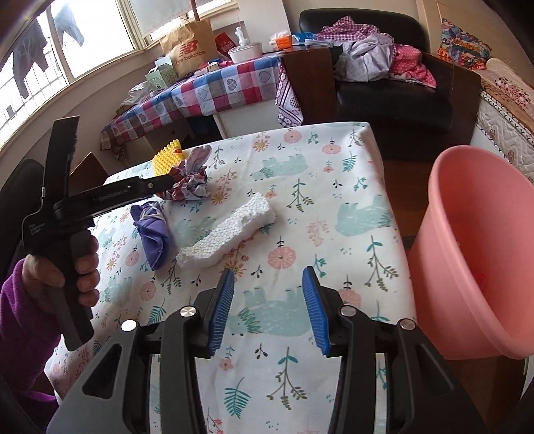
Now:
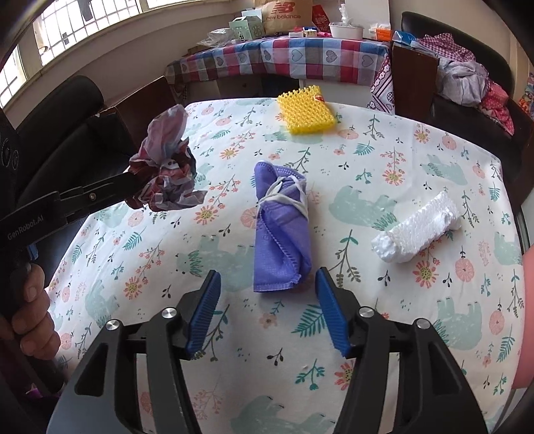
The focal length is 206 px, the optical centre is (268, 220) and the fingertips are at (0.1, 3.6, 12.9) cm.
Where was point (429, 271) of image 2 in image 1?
[235, 268]
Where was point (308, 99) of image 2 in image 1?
[169, 155]
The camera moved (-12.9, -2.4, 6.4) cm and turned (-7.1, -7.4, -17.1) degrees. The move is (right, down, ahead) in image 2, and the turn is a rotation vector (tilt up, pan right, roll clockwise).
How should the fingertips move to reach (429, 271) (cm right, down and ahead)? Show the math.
Match in image 1: (235, 268)
Lens distortion: too large to triangulate
Depth ≈ 11.2 cm
Right of the camera ≈ 11.7 cm
Down from the camera ≈ 3.7 cm
From the fingertips = (right, down, depth) - fingertips = (11.7, 3.7, 11.2) - (0.1, 3.6, 12.9) = (11.6, 0.1, -1.7) cm
Between the fingers? no
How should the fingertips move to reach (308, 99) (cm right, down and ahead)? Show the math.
Match in image 1: (169, 155)
Lens distortion: too large to triangulate
Depth ≈ 22.4 cm
Right of the camera ≈ 5.1 cm
Down from the camera ≈ -15.2 cm
From the fingertips = (right, down, depth) - fingertips = (5.1, -15.2, 22.4) - (0.1, 3.6, 12.9) = (5.0, -18.8, 9.5) cm
Between the fingers? no
